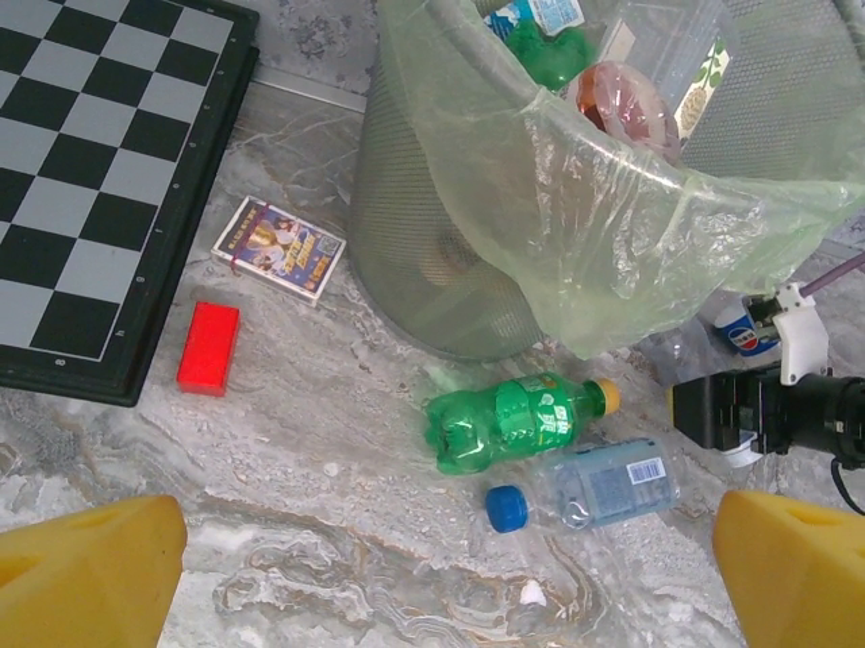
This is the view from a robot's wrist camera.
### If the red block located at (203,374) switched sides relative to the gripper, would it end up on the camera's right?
yes

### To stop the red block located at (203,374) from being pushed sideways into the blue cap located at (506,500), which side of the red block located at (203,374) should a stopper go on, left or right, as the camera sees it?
right

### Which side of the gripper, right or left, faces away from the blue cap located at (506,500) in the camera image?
left

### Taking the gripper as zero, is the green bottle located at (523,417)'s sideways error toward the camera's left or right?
right

